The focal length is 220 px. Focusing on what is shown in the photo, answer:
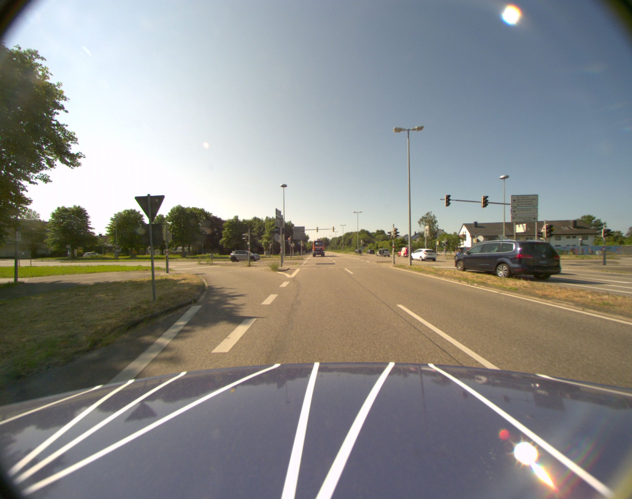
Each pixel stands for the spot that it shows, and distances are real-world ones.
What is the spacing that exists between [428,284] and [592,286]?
20.1 feet

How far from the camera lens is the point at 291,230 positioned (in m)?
77.6

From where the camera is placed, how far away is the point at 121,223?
157 ft

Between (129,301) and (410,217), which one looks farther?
(410,217)

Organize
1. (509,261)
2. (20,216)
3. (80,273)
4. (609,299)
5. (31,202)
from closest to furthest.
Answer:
1. (609,299)
2. (509,261)
3. (20,216)
4. (31,202)
5. (80,273)

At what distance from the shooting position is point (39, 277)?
15.7 meters

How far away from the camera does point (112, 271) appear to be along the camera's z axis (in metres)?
17.8

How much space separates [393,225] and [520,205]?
13.6 meters

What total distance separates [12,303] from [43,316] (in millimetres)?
4267

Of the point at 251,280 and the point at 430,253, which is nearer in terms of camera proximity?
the point at 251,280

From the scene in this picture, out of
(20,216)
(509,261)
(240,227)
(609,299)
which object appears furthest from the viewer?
(240,227)

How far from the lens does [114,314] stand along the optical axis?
5612mm

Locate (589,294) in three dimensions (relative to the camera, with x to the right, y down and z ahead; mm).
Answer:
(8647, 1339, 7056)

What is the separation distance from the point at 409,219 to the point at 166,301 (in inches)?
599

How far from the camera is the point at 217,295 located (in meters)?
8.35

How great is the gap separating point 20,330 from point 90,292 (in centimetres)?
541

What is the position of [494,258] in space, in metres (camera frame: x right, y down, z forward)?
(8.22, 0.30, 10.31)

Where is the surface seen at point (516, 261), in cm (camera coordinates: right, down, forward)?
(827, 38, 919)

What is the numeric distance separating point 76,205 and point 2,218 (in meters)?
54.5

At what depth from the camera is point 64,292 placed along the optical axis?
962cm

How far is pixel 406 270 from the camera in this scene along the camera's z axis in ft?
48.2

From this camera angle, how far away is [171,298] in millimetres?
7291

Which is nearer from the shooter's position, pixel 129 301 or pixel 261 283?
pixel 129 301
